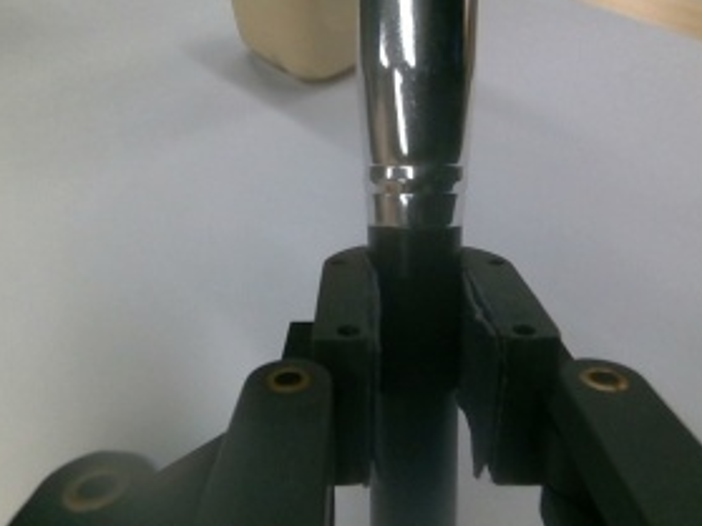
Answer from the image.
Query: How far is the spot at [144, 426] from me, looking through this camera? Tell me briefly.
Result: The spot at [144, 426] lies at roughly 17.5 cm from the camera.
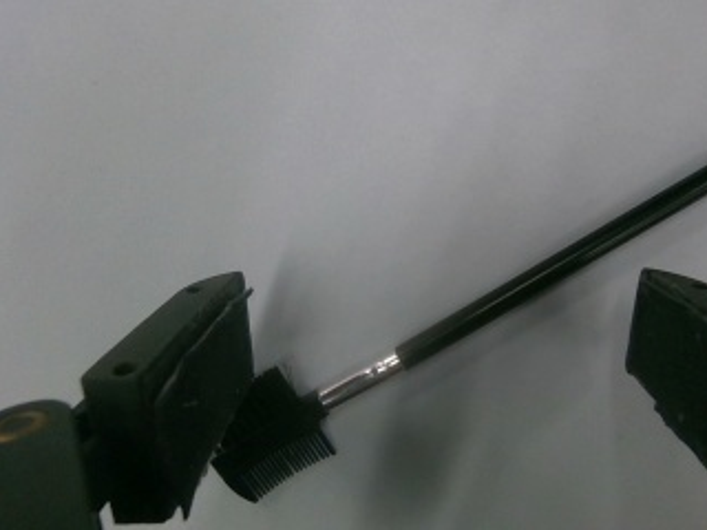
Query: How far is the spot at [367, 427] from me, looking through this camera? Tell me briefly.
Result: The spot at [367, 427] lies at roughly 11.4 cm from the camera.
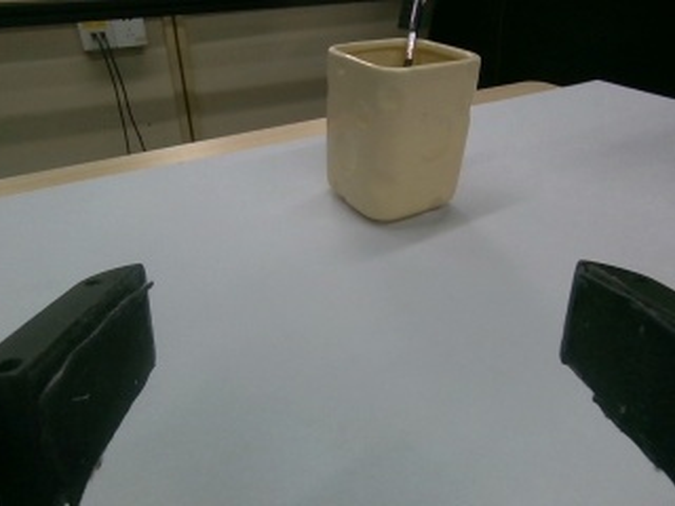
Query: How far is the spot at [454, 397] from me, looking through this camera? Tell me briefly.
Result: The spot at [454, 397] lies at roughly 20.9 cm from the camera.
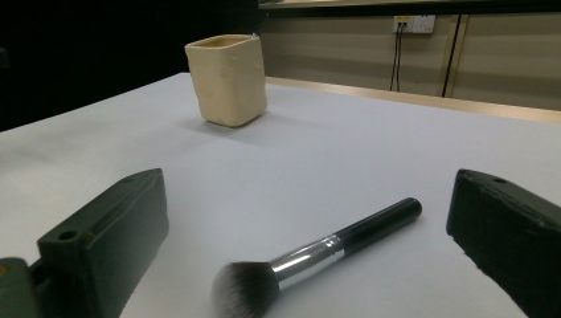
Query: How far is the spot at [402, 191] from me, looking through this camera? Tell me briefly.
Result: The spot at [402, 191] lies at roughly 25.4 cm from the camera.
